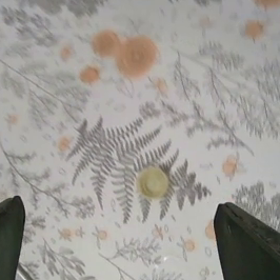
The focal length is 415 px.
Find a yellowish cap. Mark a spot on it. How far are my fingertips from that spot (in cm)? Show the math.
Where the fingertips would meet: at (118, 208), depth ≈ 14.9 cm
Yellowish cap: at (152, 182), depth ≈ 40.6 cm
Forward = object depth − fingertip depth = 40.6 − 14.9 = 25.7 cm
Right of the fingertips ≈ 3.0 cm
Down from the fingertips ≈ 0.8 cm
Straight-line distance = √(forward² + right² + down²) = √(25.7² + 3.0² + 0.8²) = 25.9 cm
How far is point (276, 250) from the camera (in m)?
0.096
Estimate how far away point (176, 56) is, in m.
0.419
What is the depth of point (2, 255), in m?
0.122
